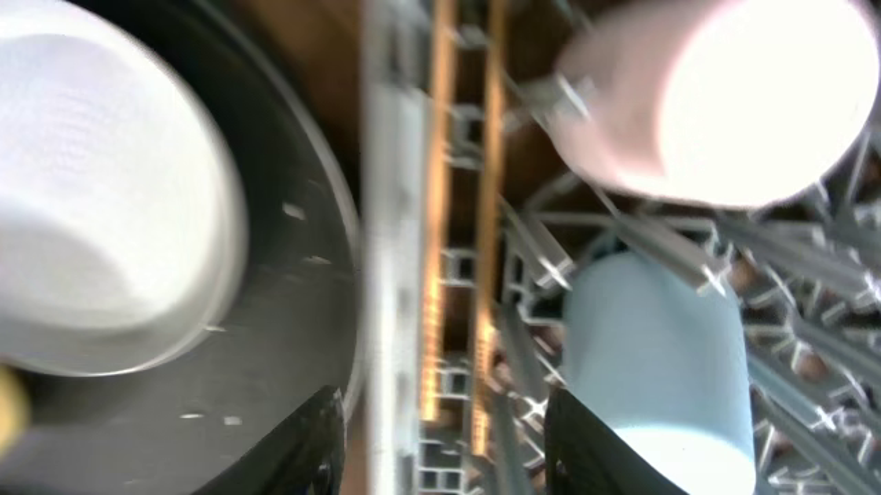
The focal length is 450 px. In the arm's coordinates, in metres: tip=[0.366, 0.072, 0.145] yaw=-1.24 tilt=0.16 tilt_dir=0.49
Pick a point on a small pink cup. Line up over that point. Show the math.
Small pink cup: at (716, 95)
Where the gripper would land: (445, 246)
Error right in the image ≈ 0.069 m
Error up in the image ≈ 0.065 m
Image right, in the arm's axes = (cos(yaw), sin(yaw)) = (cos(-1.24), sin(-1.24)) = (0.325, -0.946)
Image up, in the arm's axes = (-sin(yaw), cos(yaw)) = (0.946, 0.325)
Move = error right × image right + error up × image up = 0.069 × (0.325, -0.946) + 0.065 × (0.946, 0.325) = (0.084, -0.044) m
Target = tip + move = (0.366, 0.072) + (0.084, -0.044) = (0.450, 0.028) m
Length of the move = √(0.084² + (-0.044)²) = 0.095 m
Lined up to begin with (within 0.02 m)? 0.095 ≥ 0.02, so no
